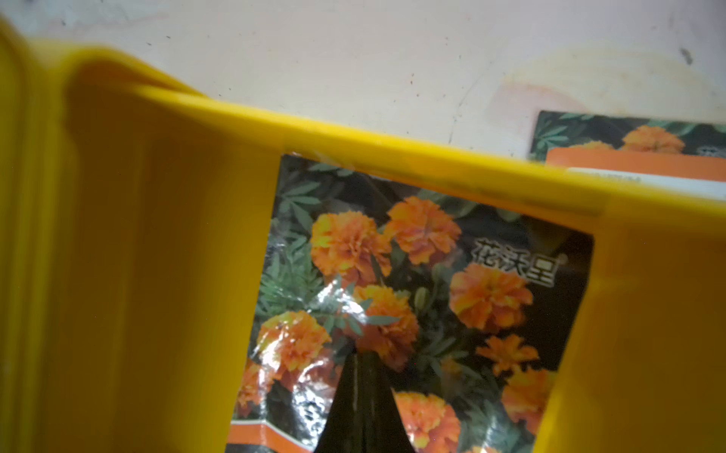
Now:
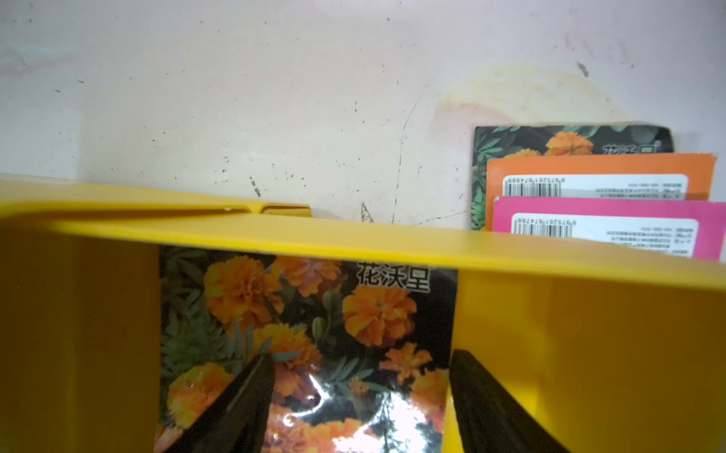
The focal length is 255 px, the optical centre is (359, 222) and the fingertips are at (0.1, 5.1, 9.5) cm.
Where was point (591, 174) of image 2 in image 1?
[679, 177]
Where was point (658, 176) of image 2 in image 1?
out of view
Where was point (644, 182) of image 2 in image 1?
out of view
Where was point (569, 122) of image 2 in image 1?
[657, 116]
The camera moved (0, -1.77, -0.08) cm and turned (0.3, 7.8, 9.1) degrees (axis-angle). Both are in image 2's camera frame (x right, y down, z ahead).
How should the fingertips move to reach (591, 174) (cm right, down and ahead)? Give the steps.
Match in image 1: (679, 177)
Lens distortion: small
Corrected for the turn = (679, 177) rotated by (-0.3, -7.8, -9.1) degrees = (593, 144)
Disparity in y = 144 - 174 = -30 px
Pixels from centre = 144 - 222 = -78 px
Depth = (focal length * move down - pixels from centre * move ahead) / disparity = (255 * (-1.77) - (-78) * (-0.08)) / (-30) = (-451.35 - 6.24) / (-30) = -457.59 / (-30) = 15.3 cm
Right of the camera ≈ 14.0 cm
Down from the camera ≈ -2.7 cm
Offset = (right, down, depth) - fingertips = (14.0, -2.7, 15.3) - (0.1, 5.1, 9.5) = (13.9, -7.8, 5.8) cm
Between the fingers? no
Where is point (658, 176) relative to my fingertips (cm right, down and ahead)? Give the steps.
Match in image 1: out of view, so can't triangulate
Depth ≈ 14.5 cm
Right of the camera ≈ 17.1 cm
Down from the camera ≈ -2.4 cm
Offset = (right, down, depth) - fingertips = (17.1, -2.4, 14.5) - (0.1, 5.1, 9.5) = (17.0, -7.5, 5.0) cm
Between the fingers? no
